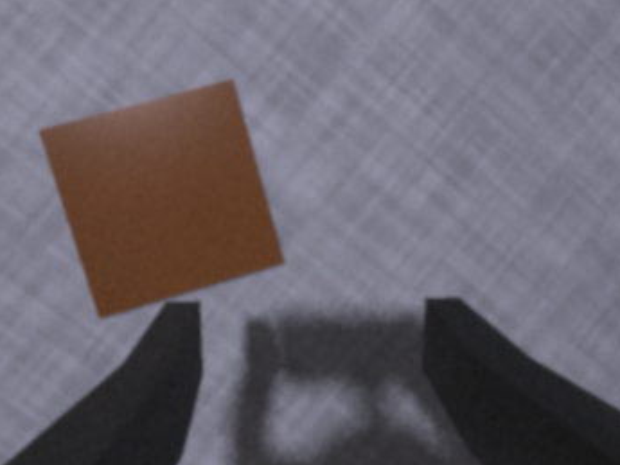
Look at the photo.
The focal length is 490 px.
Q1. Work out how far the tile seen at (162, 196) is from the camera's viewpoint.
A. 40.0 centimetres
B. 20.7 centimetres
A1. B

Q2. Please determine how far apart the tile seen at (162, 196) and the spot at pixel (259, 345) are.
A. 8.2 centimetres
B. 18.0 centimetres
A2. A

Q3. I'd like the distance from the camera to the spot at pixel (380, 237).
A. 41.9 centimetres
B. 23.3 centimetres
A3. B

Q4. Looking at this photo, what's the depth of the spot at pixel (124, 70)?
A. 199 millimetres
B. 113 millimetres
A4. A

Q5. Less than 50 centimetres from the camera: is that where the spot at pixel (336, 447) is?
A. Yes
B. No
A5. A

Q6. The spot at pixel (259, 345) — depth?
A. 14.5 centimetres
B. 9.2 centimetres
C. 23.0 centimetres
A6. C

